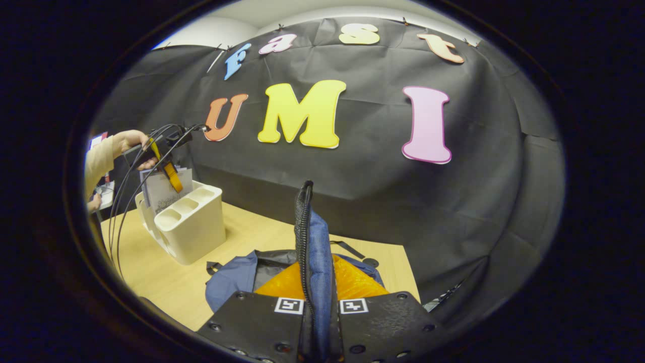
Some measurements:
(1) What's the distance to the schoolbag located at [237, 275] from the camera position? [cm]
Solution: 28 cm
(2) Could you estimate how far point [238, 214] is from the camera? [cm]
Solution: 64 cm
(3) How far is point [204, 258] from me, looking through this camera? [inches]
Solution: 12 in
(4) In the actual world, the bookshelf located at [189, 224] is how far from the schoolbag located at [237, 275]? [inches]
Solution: 7 in
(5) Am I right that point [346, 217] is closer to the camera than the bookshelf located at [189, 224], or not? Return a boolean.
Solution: false
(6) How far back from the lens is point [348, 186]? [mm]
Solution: 527 mm
